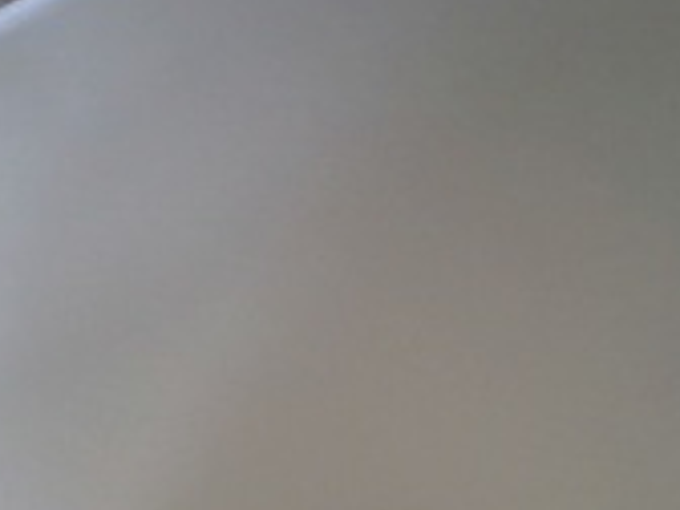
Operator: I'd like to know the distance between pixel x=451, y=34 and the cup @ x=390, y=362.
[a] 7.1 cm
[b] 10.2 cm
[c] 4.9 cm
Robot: c
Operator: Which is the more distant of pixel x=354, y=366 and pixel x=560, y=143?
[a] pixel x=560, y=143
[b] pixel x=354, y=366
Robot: b
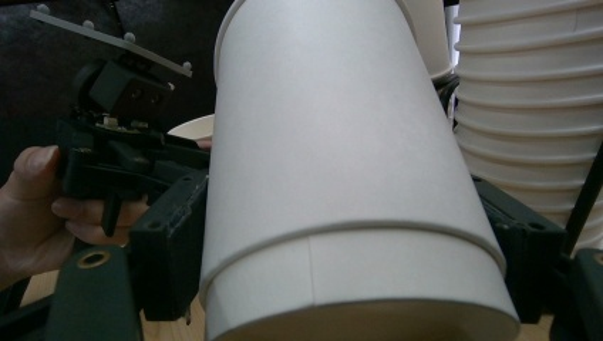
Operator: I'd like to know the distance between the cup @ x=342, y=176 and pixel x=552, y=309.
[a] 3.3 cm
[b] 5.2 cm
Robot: b
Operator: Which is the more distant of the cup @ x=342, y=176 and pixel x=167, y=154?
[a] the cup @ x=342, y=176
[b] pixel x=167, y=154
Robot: b
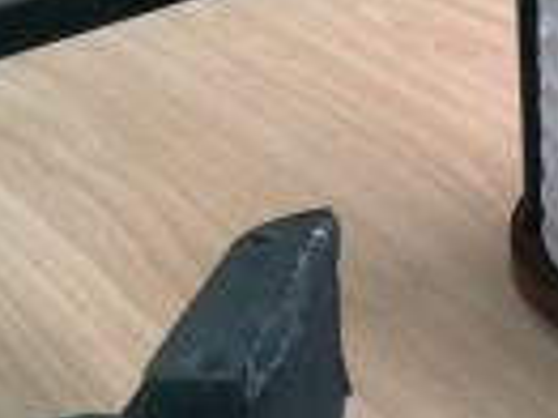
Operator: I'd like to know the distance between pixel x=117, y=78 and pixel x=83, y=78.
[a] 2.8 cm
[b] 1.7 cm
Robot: b
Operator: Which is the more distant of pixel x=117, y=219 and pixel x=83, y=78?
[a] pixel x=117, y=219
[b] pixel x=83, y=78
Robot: b
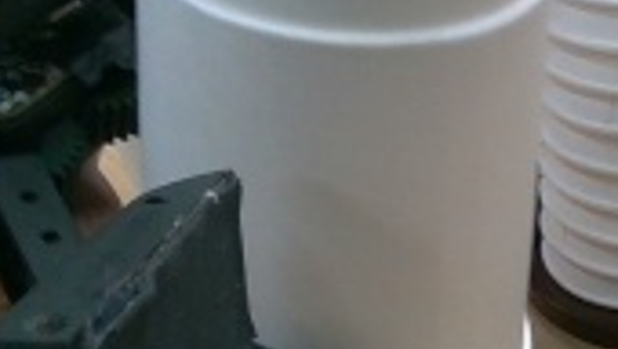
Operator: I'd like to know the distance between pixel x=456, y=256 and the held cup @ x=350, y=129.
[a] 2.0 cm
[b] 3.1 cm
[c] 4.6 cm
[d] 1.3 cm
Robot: b
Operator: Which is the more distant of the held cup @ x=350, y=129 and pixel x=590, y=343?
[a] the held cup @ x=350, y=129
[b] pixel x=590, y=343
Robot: b
